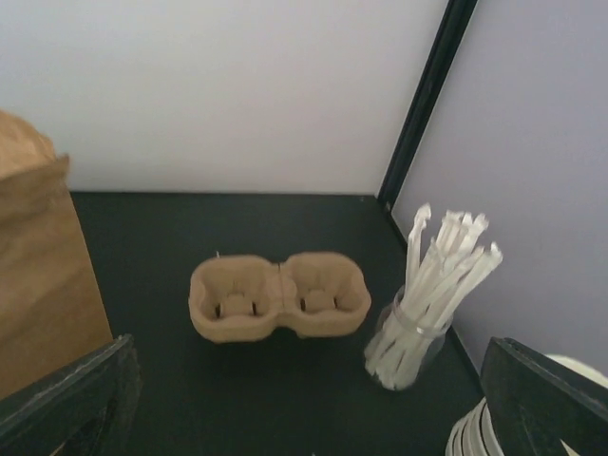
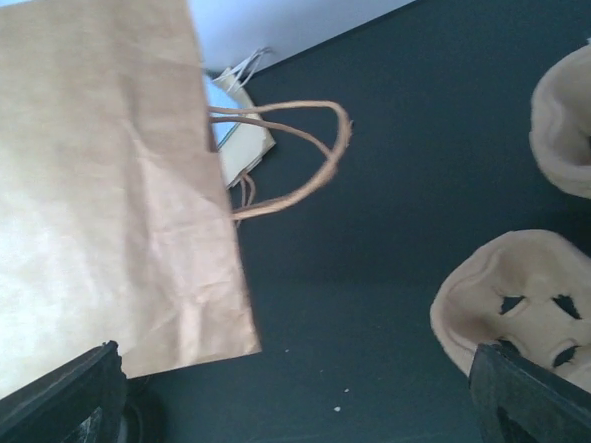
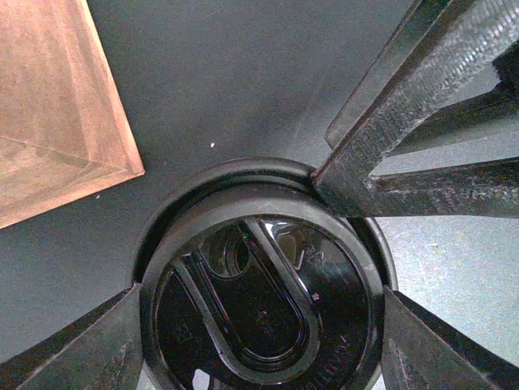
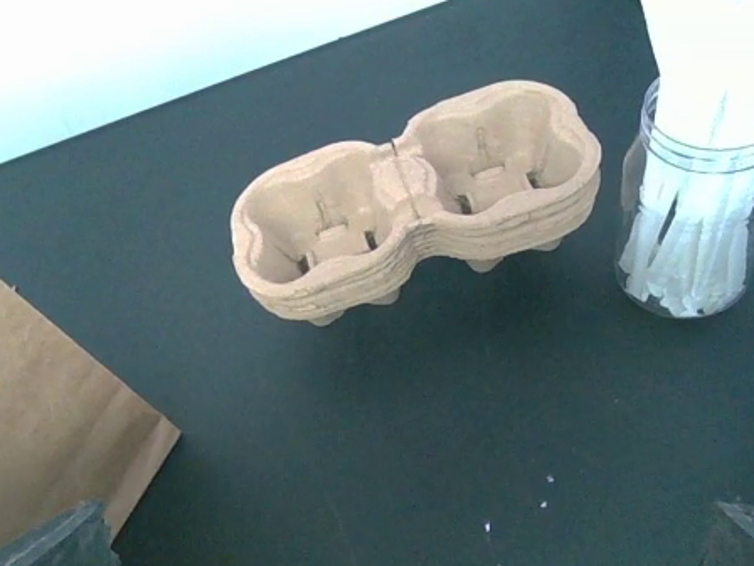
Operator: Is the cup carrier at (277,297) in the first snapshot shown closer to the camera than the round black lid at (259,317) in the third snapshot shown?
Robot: no
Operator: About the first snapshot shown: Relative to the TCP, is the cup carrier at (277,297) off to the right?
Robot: no
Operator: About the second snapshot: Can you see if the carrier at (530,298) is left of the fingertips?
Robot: no
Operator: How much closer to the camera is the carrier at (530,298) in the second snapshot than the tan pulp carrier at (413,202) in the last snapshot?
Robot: 94 millimetres
